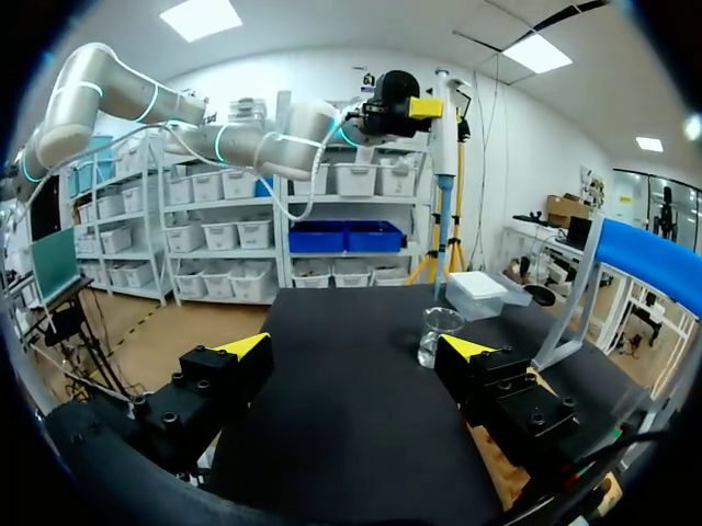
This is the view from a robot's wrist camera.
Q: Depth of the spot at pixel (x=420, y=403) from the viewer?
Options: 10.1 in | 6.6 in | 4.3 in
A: 10.1 in
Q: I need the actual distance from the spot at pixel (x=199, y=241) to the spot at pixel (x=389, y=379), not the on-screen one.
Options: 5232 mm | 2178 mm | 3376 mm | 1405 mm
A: 2178 mm
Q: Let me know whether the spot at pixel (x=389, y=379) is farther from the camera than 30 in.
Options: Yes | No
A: No
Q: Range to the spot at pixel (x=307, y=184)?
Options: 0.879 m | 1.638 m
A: 1.638 m
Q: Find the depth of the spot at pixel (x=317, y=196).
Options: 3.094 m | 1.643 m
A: 1.643 m
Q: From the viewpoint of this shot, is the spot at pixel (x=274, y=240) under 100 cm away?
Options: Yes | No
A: No
